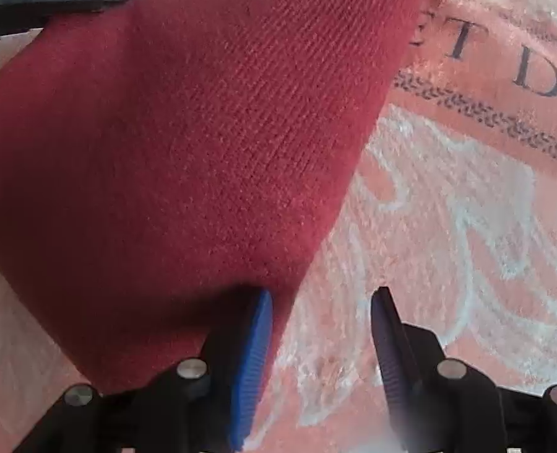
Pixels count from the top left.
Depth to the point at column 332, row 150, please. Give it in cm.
12.2cm
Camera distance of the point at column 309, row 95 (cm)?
12.1cm
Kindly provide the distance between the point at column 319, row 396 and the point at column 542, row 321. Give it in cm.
10.3cm
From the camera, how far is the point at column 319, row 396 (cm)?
14.6cm
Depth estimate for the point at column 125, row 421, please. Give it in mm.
72mm
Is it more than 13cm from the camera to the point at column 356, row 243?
yes
